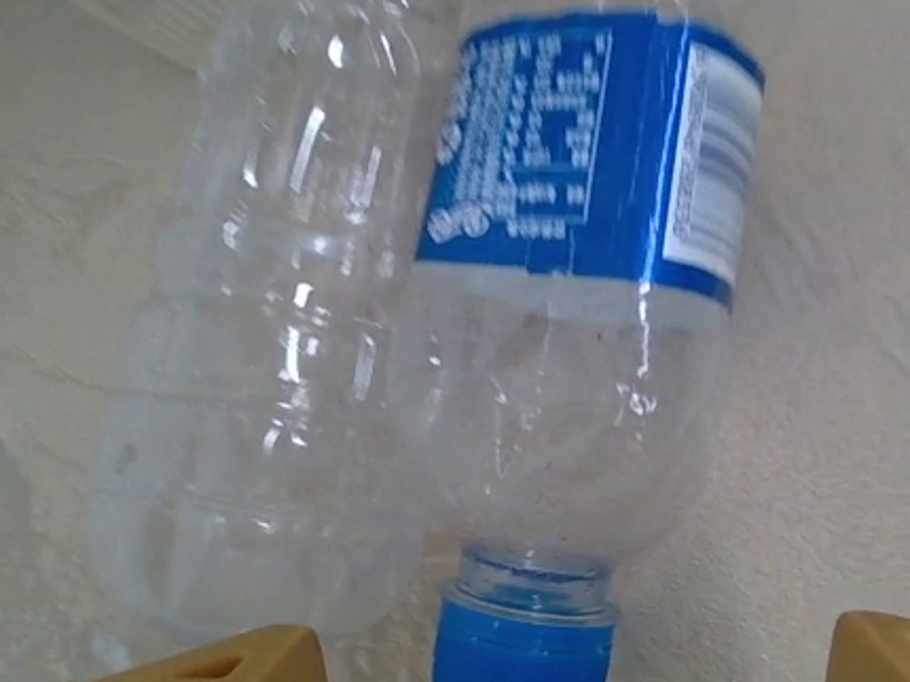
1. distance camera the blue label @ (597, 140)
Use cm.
Roughly 12.3 centimeters.
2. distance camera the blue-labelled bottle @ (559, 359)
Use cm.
Roughly 12.8 centimeters.
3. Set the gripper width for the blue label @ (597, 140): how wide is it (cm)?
Just about 5.1 centimeters.
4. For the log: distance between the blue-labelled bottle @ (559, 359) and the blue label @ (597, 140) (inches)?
My estimate is 1.3 inches.
